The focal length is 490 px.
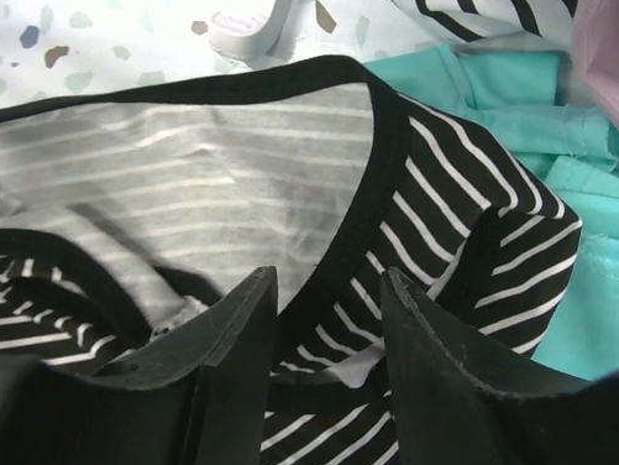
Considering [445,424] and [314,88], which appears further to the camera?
[314,88]

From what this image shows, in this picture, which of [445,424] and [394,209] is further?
[394,209]

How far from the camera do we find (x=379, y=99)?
0.476ft

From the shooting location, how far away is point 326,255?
15.1 centimetres

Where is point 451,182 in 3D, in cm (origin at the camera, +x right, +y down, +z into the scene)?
(4.2, -1.5, 14.1)

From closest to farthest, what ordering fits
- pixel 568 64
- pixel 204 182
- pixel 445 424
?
pixel 445 424, pixel 204 182, pixel 568 64

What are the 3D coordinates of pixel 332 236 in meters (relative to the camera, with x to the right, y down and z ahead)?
(0.008, 0.001, 0.157)

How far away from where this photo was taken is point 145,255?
190 millimetres

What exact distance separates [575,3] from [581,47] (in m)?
0.097

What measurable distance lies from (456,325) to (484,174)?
61 mm

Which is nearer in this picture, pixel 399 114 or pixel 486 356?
pixel 486 356

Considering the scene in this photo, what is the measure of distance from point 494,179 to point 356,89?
0.051m

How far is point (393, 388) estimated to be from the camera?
12.0 centimetres

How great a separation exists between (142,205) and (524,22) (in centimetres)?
16.5

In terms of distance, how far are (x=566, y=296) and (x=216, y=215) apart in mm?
142

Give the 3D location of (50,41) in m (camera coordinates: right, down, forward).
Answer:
(-0.158, -0.116, 0.297)

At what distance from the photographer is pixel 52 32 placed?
29.6 cm

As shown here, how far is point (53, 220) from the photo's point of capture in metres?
0.185

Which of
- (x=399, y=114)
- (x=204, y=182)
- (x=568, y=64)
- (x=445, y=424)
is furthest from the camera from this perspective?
(x=568, y=64)

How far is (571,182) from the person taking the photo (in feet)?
0.619

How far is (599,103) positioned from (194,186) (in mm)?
131

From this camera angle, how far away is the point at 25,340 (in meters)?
0.187

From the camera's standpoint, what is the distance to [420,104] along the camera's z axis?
148 millimetres
